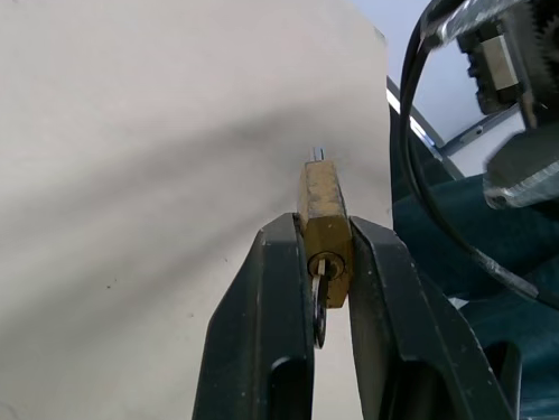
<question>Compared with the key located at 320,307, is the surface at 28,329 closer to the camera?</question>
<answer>no</answer>
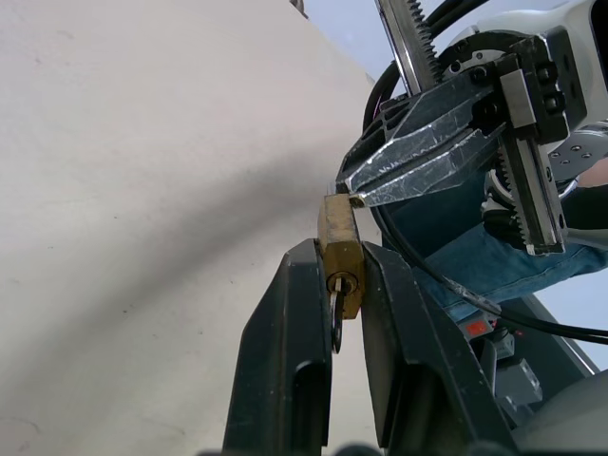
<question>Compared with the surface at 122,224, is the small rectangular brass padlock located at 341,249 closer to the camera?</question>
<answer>yes</answer>
